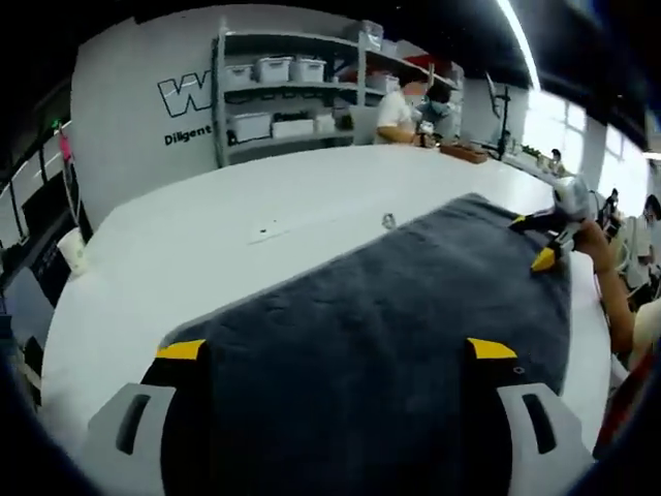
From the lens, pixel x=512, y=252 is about 11.3 inches away.
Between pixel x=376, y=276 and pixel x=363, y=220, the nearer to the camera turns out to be pixel x=376, y=276.
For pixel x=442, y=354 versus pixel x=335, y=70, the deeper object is pixel x=335, y=70.
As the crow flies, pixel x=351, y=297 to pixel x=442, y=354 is 4.2 inches.
